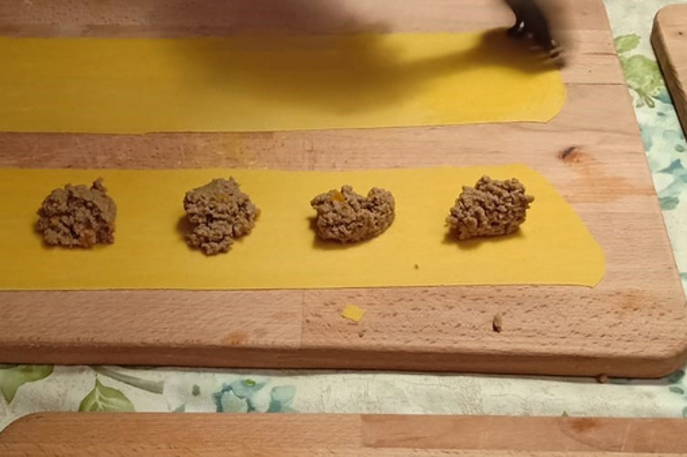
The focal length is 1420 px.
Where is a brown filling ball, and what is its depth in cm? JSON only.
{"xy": [489, 209], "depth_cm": 69.1}
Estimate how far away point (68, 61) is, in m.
0.783
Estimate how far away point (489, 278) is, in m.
0.678
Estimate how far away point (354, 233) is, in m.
0.682
